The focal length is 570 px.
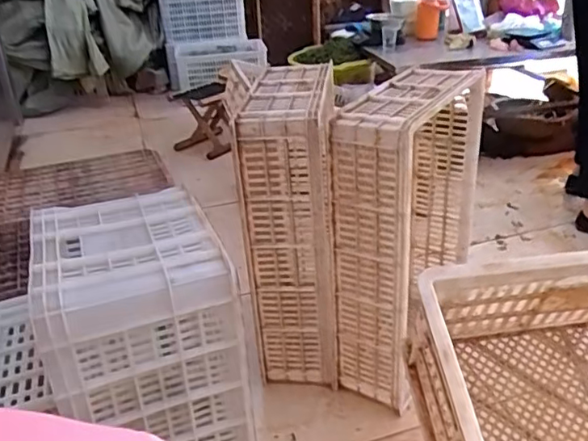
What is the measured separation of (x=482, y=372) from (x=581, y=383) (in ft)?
0.403

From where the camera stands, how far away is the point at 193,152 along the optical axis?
2.780 metres

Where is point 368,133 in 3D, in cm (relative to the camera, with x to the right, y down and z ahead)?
(12.7, -14.8, 96.5)

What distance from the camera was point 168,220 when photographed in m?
0.949

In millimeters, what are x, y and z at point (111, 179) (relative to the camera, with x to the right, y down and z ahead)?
(-538, -120, 1688)

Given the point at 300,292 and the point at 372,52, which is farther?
the point at 372,52

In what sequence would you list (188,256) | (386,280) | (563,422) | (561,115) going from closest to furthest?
(563,422) → (188,256) → (386,280) → (561,115)

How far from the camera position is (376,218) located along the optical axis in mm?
1039

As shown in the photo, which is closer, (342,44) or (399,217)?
(399,217)

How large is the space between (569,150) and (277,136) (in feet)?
6.717

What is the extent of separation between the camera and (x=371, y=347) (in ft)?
3.871

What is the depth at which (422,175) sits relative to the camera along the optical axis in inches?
56.82

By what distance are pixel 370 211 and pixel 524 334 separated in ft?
1.248

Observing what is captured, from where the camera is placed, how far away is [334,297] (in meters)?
1.162

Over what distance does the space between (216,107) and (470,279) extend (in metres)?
2.343

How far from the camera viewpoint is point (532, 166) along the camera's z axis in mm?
2431

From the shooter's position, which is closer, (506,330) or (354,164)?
(506,330)

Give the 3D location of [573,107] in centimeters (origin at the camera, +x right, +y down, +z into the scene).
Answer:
(125.7, -50.8, 252.4)

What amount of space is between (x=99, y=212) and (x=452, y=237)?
88.6 cm

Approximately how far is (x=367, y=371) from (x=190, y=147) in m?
1.838

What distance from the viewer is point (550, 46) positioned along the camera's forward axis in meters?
2.339

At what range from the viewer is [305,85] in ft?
4.138

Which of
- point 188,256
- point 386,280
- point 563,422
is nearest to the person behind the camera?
point 563,422
